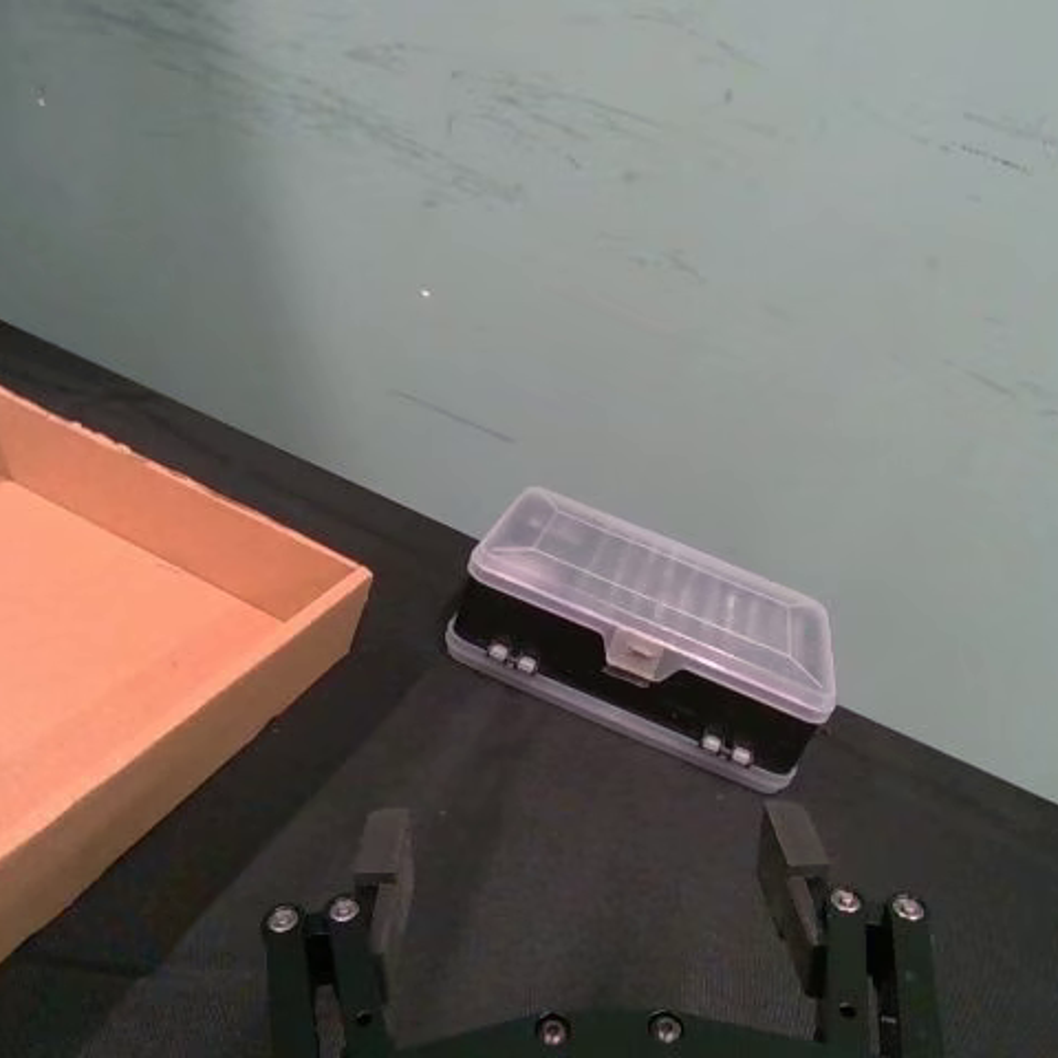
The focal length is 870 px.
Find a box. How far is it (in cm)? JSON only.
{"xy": [702, 660], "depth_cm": 34.4}
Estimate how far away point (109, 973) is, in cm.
21.9
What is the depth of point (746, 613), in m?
0.38
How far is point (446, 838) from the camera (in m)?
0.29
